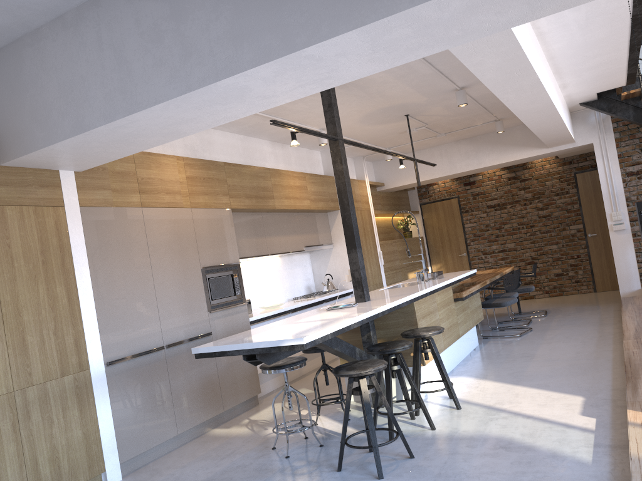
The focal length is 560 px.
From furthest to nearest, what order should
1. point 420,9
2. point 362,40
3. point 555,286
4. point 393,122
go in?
point 555,286 > point 393,122 > point 362,40 > point 420,9

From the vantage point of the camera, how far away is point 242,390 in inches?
210

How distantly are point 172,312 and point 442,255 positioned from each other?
23.7 feet

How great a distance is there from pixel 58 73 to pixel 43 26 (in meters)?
0.31

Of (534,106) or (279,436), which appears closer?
(279,436)

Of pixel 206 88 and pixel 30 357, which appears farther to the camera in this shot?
pixel 30 357

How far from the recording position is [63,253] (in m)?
3.85

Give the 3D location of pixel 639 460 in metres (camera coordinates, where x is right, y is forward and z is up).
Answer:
(1.54, 2.69, -1.02)

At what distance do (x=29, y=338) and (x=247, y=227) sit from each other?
2.94 metres

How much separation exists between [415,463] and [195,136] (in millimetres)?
3732

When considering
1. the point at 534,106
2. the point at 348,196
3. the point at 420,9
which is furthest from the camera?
the point at 534,106

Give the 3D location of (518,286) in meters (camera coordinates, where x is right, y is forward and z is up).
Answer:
(2.53, 7.14, -0.48)

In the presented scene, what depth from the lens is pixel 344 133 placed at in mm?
7015

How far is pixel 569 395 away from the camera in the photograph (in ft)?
13.8

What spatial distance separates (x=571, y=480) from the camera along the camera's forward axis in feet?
9.27

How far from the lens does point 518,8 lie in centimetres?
242

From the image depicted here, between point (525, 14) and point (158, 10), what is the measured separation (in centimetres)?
180

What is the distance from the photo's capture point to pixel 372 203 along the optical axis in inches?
368

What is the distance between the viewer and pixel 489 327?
7629mm

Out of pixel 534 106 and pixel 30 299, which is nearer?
pixel 30 299

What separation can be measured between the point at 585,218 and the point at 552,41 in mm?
5659

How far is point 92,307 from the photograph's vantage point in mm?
3991

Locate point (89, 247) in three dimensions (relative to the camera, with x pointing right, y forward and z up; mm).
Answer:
(-1685, 4055, 14)
